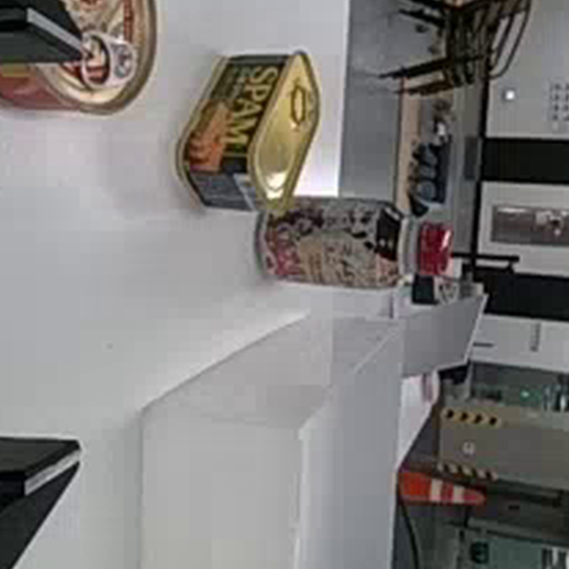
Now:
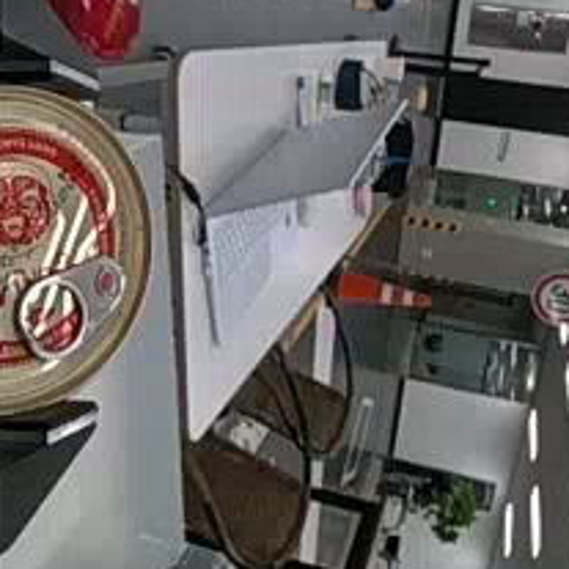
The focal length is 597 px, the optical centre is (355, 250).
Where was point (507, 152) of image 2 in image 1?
[539, 342]
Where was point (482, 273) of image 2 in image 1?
[528, 469]
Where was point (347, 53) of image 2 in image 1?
hidden
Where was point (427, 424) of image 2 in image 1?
out of view
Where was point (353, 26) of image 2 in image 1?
hidden
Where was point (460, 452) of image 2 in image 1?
out of view
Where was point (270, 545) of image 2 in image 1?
out of view
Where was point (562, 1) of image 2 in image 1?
out of view
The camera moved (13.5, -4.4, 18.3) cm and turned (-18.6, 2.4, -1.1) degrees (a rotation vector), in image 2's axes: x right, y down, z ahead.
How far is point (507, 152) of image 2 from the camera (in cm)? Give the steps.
Same point in image 1: (539, 342)
Lens distortion: small
Corrected for the turn = (539, 342) rotated by (18.6, -2.4, 1.1) degrees = (512, 150)
Parallax in x = 512 − 507 = 5 px, too small to triangulate
Estimated depth ≈ 862.2 cm
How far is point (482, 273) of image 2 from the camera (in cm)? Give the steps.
Same point in image 1: (528, 469)
Lens distortion: small
Corrected for the turn = (528, 469) rotated by (18.6, -2.4, 1.1) degrees = (489, 268)
Parallax in x = 489 − 482 = 7 px, too small to triangulate
Estimated depth ≈ 750.4 cm
